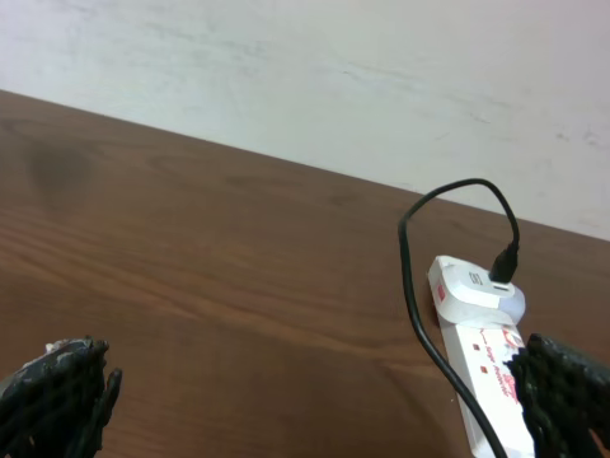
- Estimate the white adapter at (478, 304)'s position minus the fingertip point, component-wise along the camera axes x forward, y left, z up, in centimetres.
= 23.1, -13.8, -2.6
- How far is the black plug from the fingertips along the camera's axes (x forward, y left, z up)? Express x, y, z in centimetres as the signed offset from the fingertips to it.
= 24.0, -16.3, 0.2
